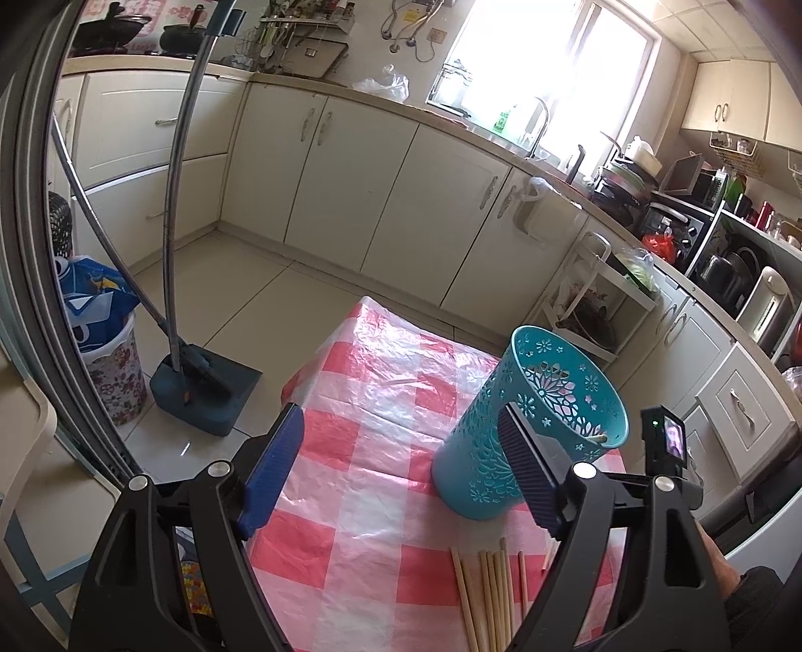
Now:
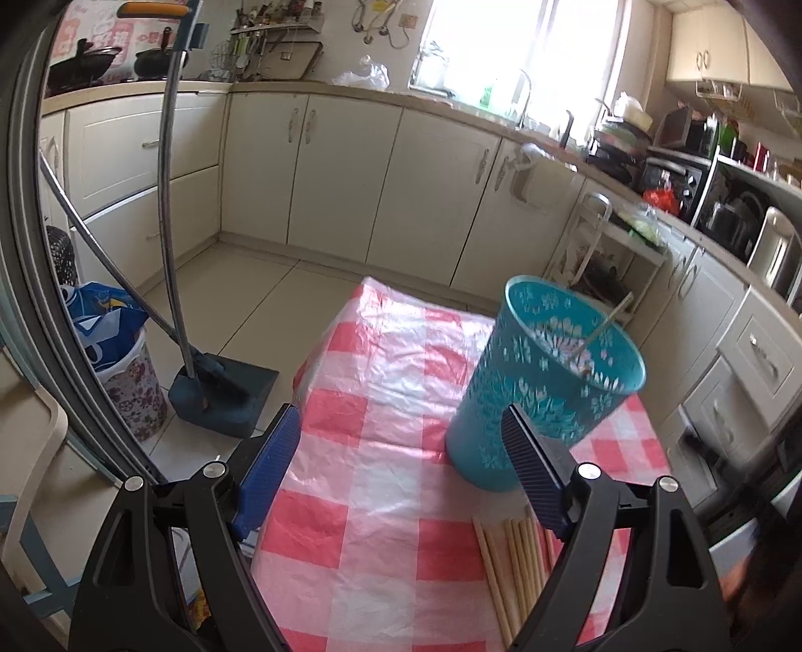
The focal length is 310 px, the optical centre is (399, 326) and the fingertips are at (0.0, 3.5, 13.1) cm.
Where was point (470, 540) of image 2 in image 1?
[448, 568]
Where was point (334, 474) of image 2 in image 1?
[324, 497]
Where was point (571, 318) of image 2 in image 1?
[561, 363]
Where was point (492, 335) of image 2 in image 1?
[492, 378]
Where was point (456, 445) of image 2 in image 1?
[443, 477]
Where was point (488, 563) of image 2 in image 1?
[463, 591]
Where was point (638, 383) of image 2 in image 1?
[622, 436]
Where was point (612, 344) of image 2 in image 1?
[597, 391]
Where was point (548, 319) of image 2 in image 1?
[539, 362]
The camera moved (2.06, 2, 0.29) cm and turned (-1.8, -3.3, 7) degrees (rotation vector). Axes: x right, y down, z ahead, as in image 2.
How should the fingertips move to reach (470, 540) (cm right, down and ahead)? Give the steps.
Same point in image 1: (448, 568)
Lens distortion: too large to triangulate
Estimated depth ≈ 20.4 cm
Right of the camera ≈ 5.9 cm
Down from the camera ≈ 17.5 cm
Offset = (right, down, depth) - fingertips = (5.9, 17.5, 20.4) - (0.0, 3.5, 13.1) = (5.9, 14.0, 7.3) cm
Between the fingers? no
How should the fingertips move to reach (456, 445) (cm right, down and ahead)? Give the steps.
Same point in image 1: (443, 477)
Lens distortion: too large to triangulate
Estimated depth ≈ 25.8 cm
Right of the camera ≈ 5.1 cm
Down from the camera ≈ 10.7 cm
Offset = (right, down, depth) - fingertips = (5.1, 10.7, 25.8) - (0.0, 3.5, 13.1) = (5.1, 7.2, 12.7) cm
Between the fingers? no
